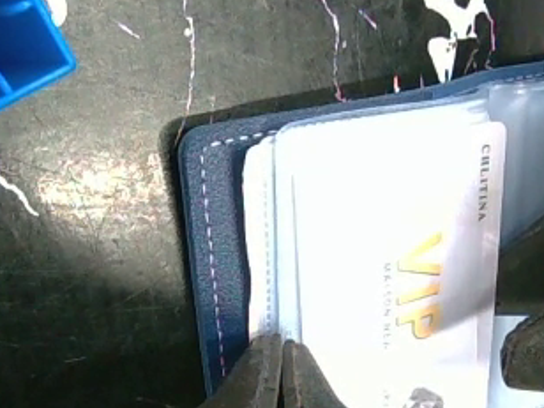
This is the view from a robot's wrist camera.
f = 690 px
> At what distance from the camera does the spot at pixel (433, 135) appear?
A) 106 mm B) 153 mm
B)
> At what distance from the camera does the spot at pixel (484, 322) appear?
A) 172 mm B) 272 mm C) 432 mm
A)
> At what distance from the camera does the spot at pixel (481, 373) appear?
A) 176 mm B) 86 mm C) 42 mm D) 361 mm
A)
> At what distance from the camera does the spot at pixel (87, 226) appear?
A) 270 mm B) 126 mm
B)
